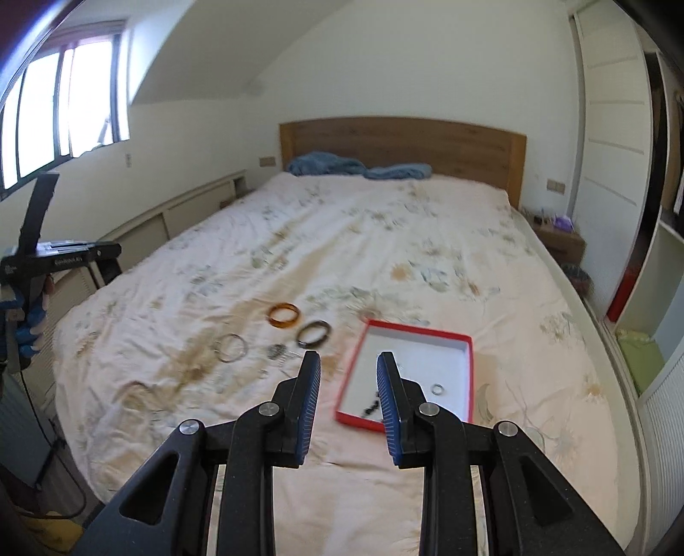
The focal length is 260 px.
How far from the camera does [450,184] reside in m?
1.349

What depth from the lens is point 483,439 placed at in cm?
6.6

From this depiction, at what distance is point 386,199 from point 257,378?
1.075 meters

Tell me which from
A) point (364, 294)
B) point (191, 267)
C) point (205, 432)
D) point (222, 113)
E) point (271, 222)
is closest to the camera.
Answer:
point (205, 432)

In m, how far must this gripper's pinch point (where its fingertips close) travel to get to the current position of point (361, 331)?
0.413

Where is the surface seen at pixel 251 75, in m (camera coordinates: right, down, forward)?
(-0.804, -1.794, 1.532)

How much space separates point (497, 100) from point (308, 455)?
2089 mm

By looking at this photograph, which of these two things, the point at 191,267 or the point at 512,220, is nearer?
the point at 191,267

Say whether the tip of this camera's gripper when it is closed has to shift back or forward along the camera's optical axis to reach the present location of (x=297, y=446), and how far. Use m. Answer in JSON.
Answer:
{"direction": "back", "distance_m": 0.062}

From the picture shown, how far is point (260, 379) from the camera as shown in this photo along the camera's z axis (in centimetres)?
44.9

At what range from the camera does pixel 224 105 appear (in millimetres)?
1623

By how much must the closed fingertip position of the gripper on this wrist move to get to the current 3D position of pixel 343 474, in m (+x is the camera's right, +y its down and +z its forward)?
(-0.007, 0.213, 0.169)

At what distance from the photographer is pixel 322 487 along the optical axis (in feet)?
0.922

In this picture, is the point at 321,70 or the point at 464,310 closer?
the point at 464,310

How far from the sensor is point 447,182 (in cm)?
136.1

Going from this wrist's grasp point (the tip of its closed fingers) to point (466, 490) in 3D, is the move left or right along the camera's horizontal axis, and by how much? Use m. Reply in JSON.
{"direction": "right", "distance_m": 0.027}

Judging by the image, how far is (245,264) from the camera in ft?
2.528

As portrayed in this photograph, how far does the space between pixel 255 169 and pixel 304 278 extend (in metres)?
1.923

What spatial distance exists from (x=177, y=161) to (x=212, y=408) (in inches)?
71.15

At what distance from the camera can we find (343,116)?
64.02 inches

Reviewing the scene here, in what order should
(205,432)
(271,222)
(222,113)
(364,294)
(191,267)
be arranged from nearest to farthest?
1. (205,432)
2. (364,294)
3. (191,267)
4. (271,222)
5. (222,113)

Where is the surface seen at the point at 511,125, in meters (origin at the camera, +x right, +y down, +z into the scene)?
(1.136, -1.155, 1.292)

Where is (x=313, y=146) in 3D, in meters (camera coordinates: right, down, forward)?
(-0.263, -1.118, 1.804)

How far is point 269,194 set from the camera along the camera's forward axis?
58.25 inches

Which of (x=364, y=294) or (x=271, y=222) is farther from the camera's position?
(x=271, y=222)

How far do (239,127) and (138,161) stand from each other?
1.066m

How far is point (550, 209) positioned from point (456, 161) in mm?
855
